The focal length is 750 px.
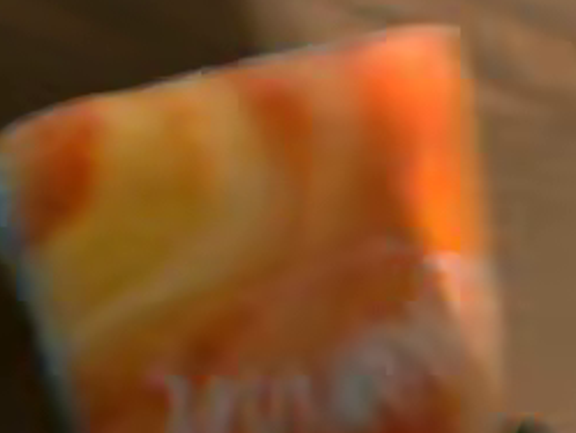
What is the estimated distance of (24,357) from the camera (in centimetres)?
11.2

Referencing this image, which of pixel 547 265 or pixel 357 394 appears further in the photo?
pixel 547 265

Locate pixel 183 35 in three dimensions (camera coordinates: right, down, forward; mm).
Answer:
(-18, -32, 135)

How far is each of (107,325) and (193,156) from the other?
2.1 centimetres

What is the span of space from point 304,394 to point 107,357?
0.85 inches

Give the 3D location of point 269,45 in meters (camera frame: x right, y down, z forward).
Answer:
(-0.003, -0.033, 0.144)

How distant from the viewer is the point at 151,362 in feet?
0.268

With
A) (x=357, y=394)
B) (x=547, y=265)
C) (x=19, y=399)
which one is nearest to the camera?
(x=357, y=394)

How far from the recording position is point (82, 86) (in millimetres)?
123

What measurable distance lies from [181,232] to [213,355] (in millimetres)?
14

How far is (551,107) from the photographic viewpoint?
0.186 meters

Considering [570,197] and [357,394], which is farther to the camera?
[570,197]

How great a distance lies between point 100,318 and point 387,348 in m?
0.032

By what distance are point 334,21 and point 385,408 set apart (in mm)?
93

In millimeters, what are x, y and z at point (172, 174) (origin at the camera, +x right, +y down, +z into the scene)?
(-13, -5, 86)

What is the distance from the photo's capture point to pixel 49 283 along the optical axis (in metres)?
0.083

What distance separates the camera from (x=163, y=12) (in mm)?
133

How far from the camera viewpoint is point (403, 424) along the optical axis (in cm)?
8.3

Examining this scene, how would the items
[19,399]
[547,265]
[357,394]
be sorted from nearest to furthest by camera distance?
[357,394], [19,399], [547,265]

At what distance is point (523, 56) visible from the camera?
0.184 meters

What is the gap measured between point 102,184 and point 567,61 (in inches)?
5.82

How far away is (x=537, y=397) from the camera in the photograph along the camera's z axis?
166mm
